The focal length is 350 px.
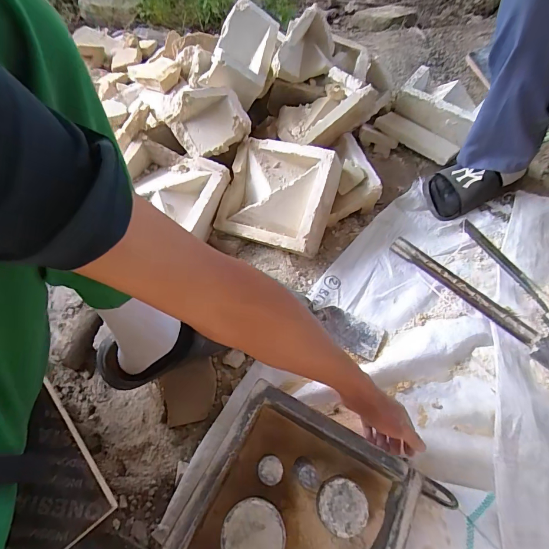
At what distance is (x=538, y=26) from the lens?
1.717 feet

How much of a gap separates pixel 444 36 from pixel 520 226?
74.4cm

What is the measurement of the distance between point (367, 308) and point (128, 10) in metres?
1.093

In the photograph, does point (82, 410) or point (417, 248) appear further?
point (417, 248)

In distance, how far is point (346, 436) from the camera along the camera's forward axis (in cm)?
45.4

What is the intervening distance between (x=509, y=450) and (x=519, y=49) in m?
0.614

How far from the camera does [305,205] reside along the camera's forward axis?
645mm

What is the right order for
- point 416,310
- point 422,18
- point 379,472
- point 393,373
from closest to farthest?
point 379,472
point 393,373
point 416,310
point 422,18

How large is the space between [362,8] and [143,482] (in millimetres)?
1923

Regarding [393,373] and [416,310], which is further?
[416,310]

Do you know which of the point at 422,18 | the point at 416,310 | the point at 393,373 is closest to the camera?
the point at 393,373

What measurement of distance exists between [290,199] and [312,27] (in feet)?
1.249

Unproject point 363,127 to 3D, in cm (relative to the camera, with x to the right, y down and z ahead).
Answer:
(21.5, -35.4, 84.7)

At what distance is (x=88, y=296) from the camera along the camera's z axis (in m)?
0.379

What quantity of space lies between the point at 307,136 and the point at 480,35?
0.792m

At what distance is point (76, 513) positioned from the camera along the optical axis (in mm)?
411

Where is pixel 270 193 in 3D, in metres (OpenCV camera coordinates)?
(-0.009, -0.156, 0.676)

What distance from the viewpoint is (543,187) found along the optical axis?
0.779 metres

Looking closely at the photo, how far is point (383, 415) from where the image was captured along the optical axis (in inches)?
17.51

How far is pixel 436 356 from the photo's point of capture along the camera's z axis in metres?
0.586

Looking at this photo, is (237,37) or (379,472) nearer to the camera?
(379,472)

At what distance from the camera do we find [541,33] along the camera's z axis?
528mm

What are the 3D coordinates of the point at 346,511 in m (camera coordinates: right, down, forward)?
(0.084, 0.276, 0.409)
